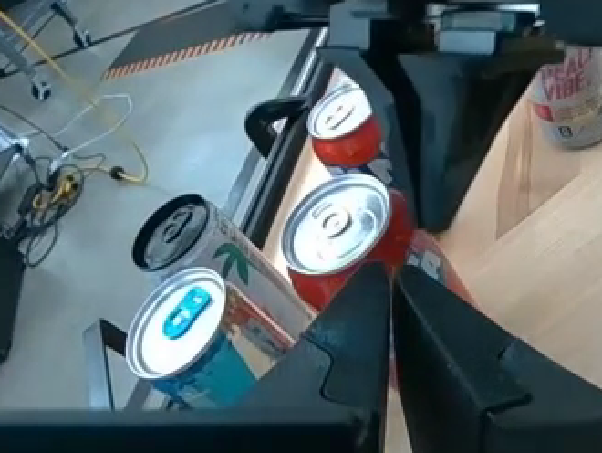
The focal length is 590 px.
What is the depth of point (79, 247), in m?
2.433
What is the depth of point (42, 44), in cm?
450.9
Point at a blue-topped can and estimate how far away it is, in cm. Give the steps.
Pixel: (207, 344)
Edge pixels: (159, 389), (241, 296)
Span in pixels = sqrt((241 - 159)^2 + (389 - 296)^2) = 124 px
Real span: about 4.9 cm
Distance = focal length * real span / span in pixels = 590 * 4.9 / 124 = 23.3 cm
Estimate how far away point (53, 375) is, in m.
1.956
